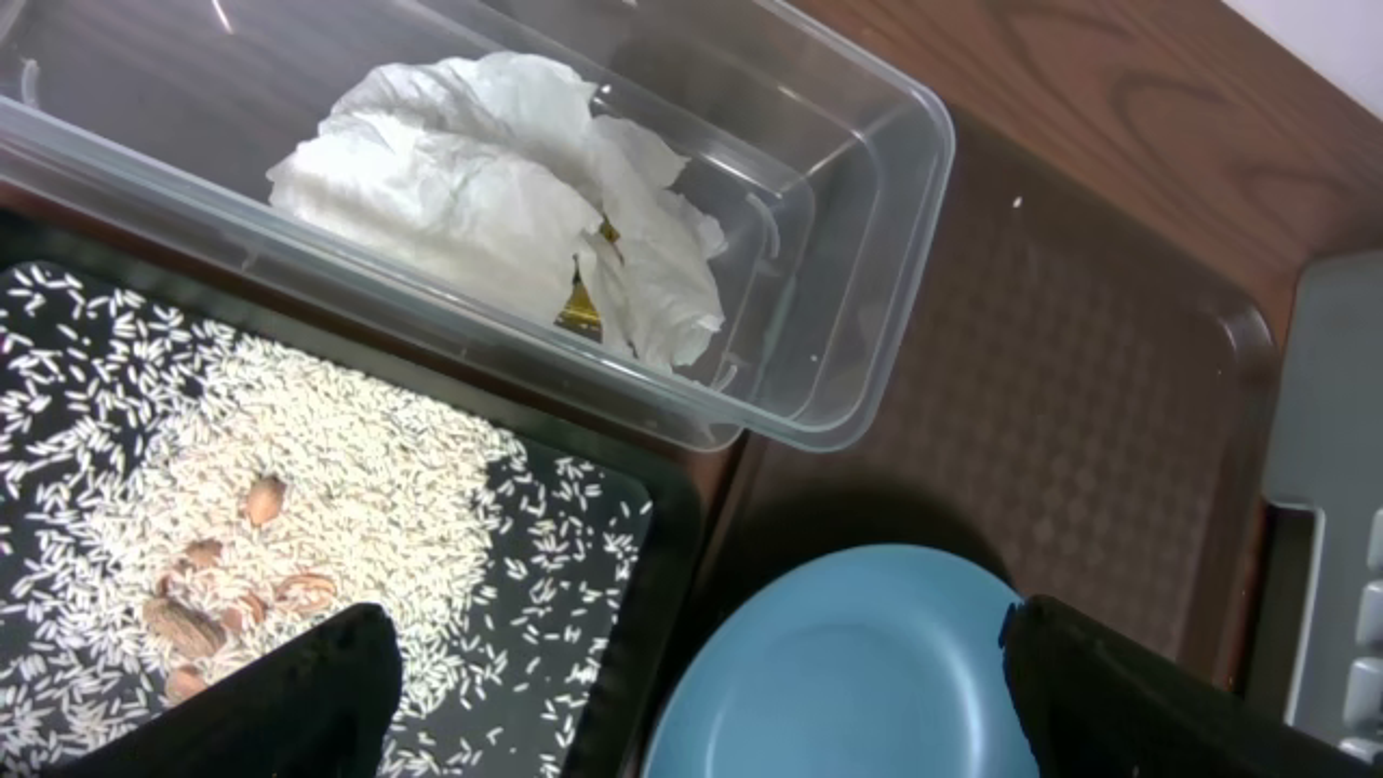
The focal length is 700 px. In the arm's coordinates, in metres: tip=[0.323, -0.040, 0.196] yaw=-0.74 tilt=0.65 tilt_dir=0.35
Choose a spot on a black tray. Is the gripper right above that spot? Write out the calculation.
Black tray: pixel (616, 709)
Going straight down, the gripper lands at: (530, 522)
Gap right in the image ~ 0.038 m
Gap up in the image ~ -0.077 m
Image right, in the arm's axes = (cos(yaw), sin(yaw)) = (cos(-0.74), sin(-0.74)) = (0.738, -0.674)
Image up, in the arm's axes = (-sin(yaw), cos(yaw)) = (0.674, 0.738)
Move = gap right * image right + gap up * image up = 0.038 * (0.738, -0.674) + (-0.077) * (0.674, 0.738) = (-0.024, -0.082) m
Target = tip + move = (0.323, -0.040) + (-0.024, -0.082) = (0.299, -0.122) m
Distance to move = sqrt((-0.024)**2 + (-0.082)**2) = 0.085 m
Lined up (within 0.02 m)? 0.085 >= 0.02, so no
